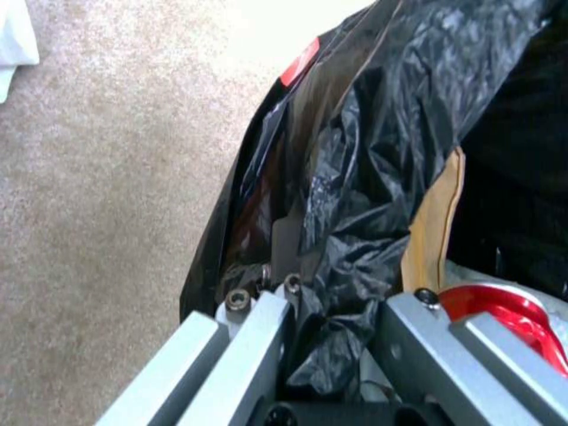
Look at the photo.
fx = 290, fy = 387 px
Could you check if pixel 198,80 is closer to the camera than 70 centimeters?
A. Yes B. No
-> A.
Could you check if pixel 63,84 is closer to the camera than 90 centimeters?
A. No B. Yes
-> B.
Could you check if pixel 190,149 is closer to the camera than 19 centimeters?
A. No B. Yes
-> A.
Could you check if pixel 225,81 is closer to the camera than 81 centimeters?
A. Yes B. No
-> A.
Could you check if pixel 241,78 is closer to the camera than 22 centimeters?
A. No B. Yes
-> A.
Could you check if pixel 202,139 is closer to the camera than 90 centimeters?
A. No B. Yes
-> B.
